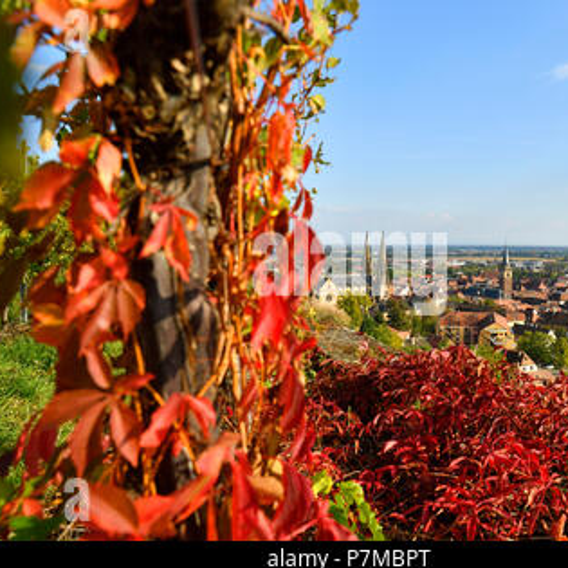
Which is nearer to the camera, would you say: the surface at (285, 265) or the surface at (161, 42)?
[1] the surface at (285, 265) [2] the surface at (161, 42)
[2] the surface at (161, 42)
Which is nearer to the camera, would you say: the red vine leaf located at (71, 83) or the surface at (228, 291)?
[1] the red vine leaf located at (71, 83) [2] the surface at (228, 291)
[1] the red vine leaf located at (71, 83)
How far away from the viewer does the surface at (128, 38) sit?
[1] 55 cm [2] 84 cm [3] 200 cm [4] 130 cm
[1] 55 cm
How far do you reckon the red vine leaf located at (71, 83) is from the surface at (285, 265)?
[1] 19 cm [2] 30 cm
[2] 30 cm
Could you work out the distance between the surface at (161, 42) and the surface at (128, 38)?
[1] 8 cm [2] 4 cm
[2] 4 cm
